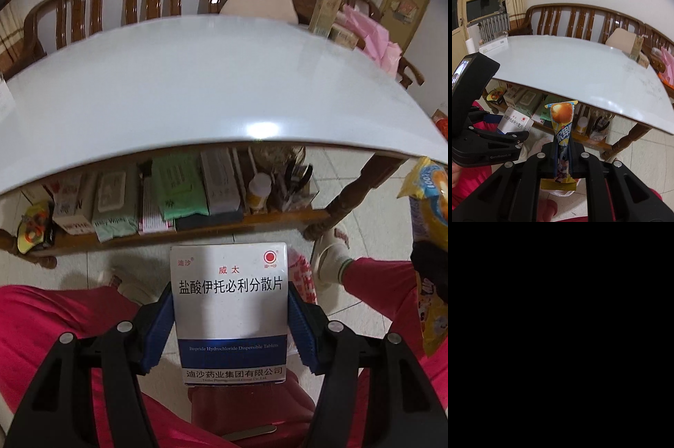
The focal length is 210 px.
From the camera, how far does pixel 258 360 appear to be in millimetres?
95

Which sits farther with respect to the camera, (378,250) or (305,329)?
(378,250)

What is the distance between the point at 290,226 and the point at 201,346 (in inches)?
24.66

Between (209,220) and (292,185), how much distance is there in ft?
0.658

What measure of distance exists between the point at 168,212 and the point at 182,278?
33.5 cm

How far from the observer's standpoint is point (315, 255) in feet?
2.044

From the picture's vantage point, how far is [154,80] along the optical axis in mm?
158

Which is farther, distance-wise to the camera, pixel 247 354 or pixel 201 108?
pixel 201 108

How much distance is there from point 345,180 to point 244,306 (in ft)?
2.835

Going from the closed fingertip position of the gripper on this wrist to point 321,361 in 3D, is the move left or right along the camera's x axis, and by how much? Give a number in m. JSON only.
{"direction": "right", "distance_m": 0.031}

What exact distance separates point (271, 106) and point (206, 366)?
0.187m

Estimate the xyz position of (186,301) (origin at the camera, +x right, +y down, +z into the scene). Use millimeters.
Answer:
(-20, 39, 101)

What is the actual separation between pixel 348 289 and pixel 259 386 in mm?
323

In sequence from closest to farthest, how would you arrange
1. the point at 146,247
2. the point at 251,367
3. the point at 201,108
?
the point at 251,367, the point at 201,108, the point at 146,247

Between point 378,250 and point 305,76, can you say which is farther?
point 378,250

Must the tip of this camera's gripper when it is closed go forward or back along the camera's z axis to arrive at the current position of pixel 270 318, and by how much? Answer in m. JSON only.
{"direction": "back", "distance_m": 0.031}

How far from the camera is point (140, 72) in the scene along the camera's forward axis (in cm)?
16.5

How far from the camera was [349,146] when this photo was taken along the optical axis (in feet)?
0.503

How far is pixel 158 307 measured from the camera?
0.090m

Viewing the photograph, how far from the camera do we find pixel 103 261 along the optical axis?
0.594 metres

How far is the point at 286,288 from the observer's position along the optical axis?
101 mm

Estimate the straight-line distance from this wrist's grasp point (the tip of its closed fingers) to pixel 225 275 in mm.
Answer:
31

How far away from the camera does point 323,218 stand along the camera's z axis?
510mm

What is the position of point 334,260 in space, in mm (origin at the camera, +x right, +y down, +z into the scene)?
(317, 104, 541)

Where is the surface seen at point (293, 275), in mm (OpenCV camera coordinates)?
(157, 118, 451)

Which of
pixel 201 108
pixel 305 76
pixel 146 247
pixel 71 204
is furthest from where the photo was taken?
pixel 146 247

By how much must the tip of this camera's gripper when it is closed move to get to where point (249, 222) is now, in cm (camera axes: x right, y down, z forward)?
(5.5, -4.3, 35.5)
